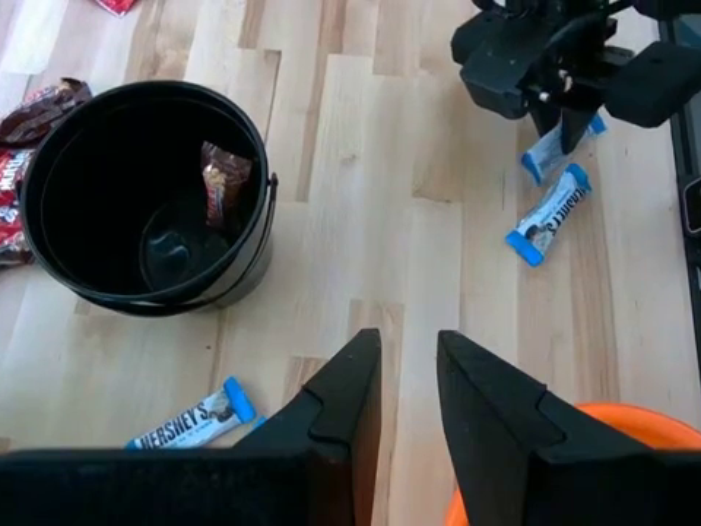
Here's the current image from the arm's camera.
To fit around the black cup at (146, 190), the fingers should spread 15.0 cm.
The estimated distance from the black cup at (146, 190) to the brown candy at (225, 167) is 9.0 cm.
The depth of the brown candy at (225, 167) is 33.4 cm.
